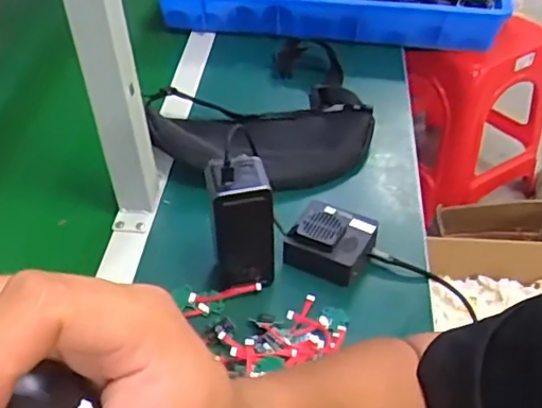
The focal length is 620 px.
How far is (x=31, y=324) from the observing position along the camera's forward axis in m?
0.162

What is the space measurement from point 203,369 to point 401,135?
0.614 metres

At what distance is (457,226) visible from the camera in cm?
130.7

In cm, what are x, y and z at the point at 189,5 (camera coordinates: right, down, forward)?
(-12.7, -30.6, 96.9)

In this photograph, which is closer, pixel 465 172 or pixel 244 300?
pixel 244 300

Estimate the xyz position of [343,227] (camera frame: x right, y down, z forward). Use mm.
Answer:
(71, 24, 614)

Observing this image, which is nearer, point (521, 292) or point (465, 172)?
point (521, 292)

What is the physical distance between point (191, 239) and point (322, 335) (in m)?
0.187

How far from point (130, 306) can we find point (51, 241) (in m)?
0.634

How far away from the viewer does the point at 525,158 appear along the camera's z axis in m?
1.532

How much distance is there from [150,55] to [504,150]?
99.4 centimetres

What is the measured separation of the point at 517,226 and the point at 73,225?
94.5cm

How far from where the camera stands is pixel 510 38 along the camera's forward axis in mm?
1288

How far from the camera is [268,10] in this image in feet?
3.045

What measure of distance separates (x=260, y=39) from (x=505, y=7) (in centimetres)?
34.9

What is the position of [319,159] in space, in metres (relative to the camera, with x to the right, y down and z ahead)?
(0.057, -0.052, 0.741)

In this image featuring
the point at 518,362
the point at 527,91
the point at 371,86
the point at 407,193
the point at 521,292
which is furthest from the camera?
the point at 527,91

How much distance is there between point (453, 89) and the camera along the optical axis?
1.359 meters

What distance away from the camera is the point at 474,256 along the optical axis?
1.093 metres

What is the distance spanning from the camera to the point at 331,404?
0.321 metres

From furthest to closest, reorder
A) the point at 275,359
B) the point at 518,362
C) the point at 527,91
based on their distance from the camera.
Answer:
the point at 527,91, the point at 275,359, the point at 518,362

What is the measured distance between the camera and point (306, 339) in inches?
22.03

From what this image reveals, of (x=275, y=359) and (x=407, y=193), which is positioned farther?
(x=407, y=193)
